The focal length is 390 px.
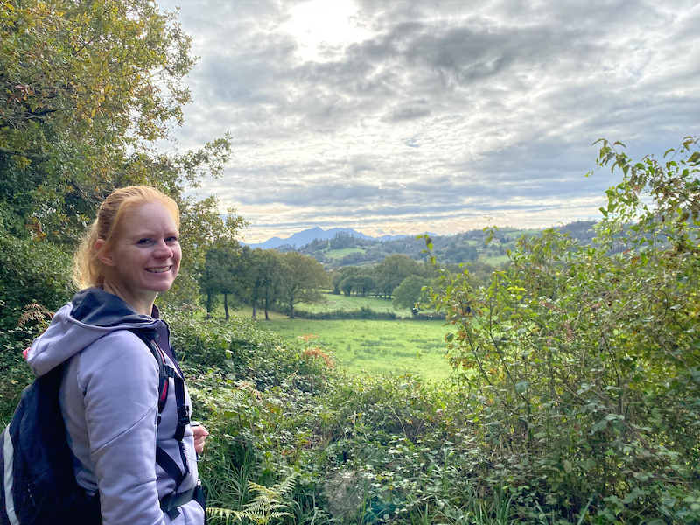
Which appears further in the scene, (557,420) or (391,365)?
(391,365)

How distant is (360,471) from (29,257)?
6.19 meters

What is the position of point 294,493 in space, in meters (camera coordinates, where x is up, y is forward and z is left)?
(-2.02, 3.42, 0.49)

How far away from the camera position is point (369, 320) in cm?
2684

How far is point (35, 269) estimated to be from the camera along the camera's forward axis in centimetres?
611

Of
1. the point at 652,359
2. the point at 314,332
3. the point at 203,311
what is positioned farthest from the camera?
the point at 314,332

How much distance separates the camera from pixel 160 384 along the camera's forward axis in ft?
4.50

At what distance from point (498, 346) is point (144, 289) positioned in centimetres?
312

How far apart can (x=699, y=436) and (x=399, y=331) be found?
61.7 feet

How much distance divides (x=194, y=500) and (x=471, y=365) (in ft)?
10.2

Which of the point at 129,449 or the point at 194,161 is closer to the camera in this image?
the point at 129,449

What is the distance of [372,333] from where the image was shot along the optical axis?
20250 mm

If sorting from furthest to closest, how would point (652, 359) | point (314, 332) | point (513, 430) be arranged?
point (314, 332)
point (513, 430)
point (652, 359)

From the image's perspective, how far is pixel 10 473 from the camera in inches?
50.2

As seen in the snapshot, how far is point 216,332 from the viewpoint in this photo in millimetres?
7426

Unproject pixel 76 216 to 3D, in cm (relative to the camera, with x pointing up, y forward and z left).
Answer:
(106, 898, 630)

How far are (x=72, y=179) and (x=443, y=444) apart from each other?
8692mm

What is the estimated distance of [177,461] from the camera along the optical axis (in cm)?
139

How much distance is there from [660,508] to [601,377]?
899 mm

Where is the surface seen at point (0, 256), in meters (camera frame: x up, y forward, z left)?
(0.09, 5.98, 5.36)

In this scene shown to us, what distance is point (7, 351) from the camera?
5074mm

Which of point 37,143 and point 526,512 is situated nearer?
point 526,512

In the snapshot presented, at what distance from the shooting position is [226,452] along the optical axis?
366 cm
